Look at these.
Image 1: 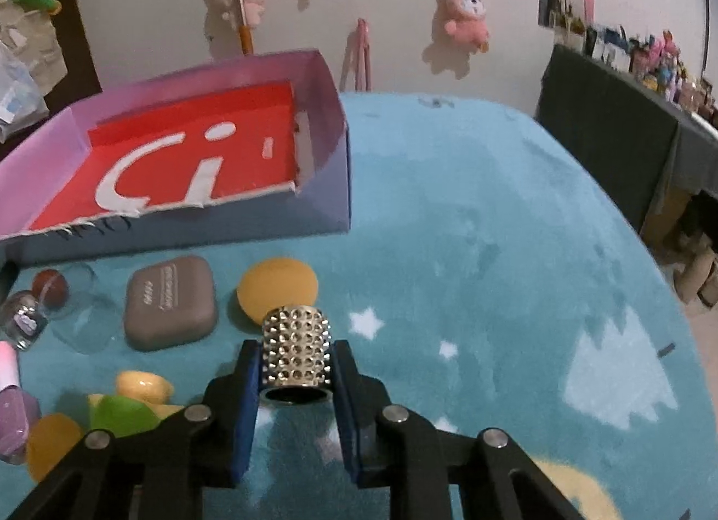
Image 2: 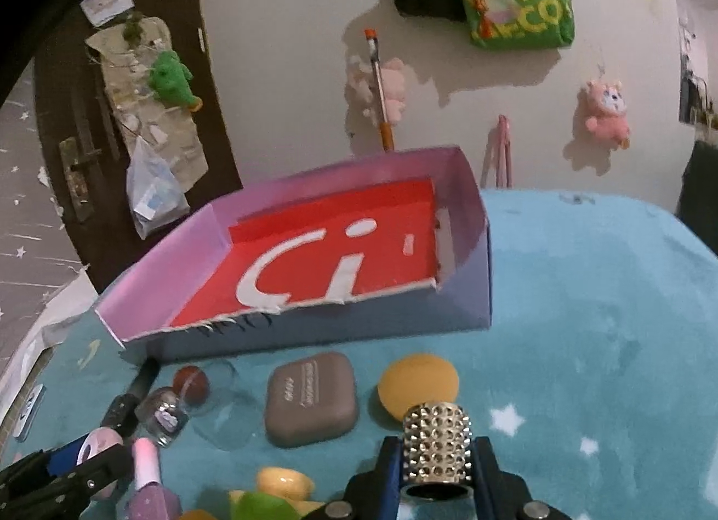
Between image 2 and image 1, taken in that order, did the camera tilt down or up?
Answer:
Down.
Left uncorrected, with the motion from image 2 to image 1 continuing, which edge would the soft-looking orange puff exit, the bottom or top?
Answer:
Top.
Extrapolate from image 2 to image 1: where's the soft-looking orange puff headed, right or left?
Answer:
Left.
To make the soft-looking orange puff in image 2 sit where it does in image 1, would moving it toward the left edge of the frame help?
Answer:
Yes.
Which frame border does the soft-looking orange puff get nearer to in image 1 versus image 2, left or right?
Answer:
Left.
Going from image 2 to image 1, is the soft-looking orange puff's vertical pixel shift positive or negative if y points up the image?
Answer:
Positive.
